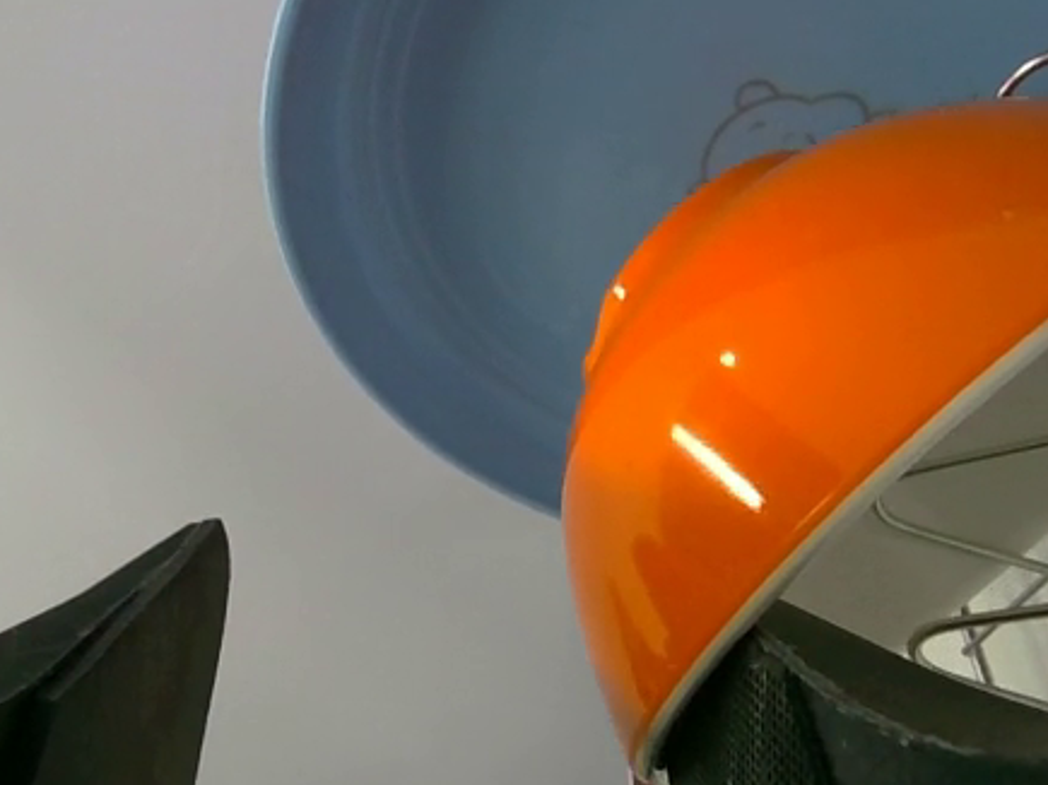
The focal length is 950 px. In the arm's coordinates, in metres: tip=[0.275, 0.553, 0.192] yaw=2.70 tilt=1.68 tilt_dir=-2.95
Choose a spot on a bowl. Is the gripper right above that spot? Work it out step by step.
Bowl: pixel (798, 396)
Going straight down, the gripper lands at: (877, 585)
Error right in the picture ≈ 0.021 m (as if seen from straight overhead; perspective puts the point's pixel left of the landing spot)
Error up in the picture ≈ -0.055 m (as if seen from straight overhead; perspective puts the point's pixel above the landing spot)
Picture right, in the arm's axes = (cos(yaw), sin(yaw)) = (cos(2.70), sin(2.70)) = (-0.904, 0.427)
Picture up, in the arm's axes = (-sin(yaw), cos(yaw)) = (-0.427, -0.904)
Move = error right * picture right + error up * picture up = 0.021 * (-0.904, 0.427) + (-0.055) * (-0.427, -0.904) = (0.005, 0.059) m
New position = tip + move = (0.275, 0.553) + (0.005, 0.059) = (0.280, 0.612) m
Distance to move = sqrt(0.005^2 + 0.059^2) = 0.059 m
Lined up (within 0.02 m)? 0.059 >= 0.02, so no
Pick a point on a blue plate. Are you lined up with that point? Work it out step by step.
Blue plate: pixel (605, 107)
Going straight down, the gripper lands at: (877, 585)
Error right in the picture ≈ 0.080 m (as if seen from straight overhead; perspective puts the point's pixel left of the landing spot)
Error up in the picture ≈ 0.021 m
Picture right, in the arm's axes = (cos(yaw), sin(yaw)) = (cos(2.70), sin(2.70)) = (-0.904, 0.427)
Picture up, in the arm's axes = (-sin(yaw), cos(yaw)) = (-0.427, -0.904)
Move = error right * picture right + error up * picture up = 0.080 * (-0.904, 0.427) + 0.021 * (-0.427, -0.904) = (-0.081, 0.015) m
New position = tip + move = (0.275, 0.553) + (-0.081, 0.015) = (0.194, 0.568) m
Distance to move = sqrt((-0.081)^2 + 0.015^2) = 0.082 m
Lined up (within 0.02 m)? 0.082 >= 0.02, so no
